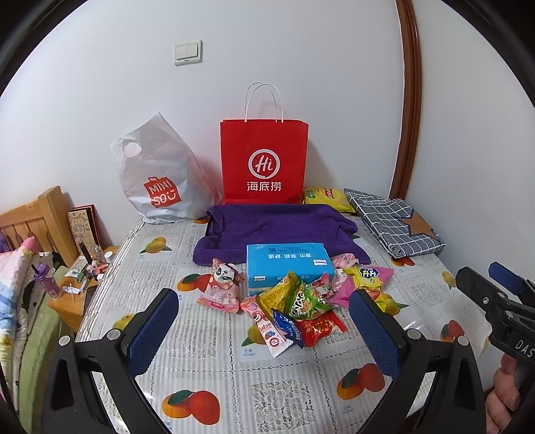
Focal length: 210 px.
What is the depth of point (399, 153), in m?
0.650
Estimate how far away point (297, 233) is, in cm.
52.2
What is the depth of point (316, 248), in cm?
38.8
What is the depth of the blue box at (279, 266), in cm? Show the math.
Real size ≈ 15.4 cm
Endpoints: (246, 270), (331, 261)
Size in pixels = √((331 - 246)² + (270 - 261)²) = 85 px
Distance = focal length × real size / size in pixels = 210 × 15.4 / 85 = 38.0 cm
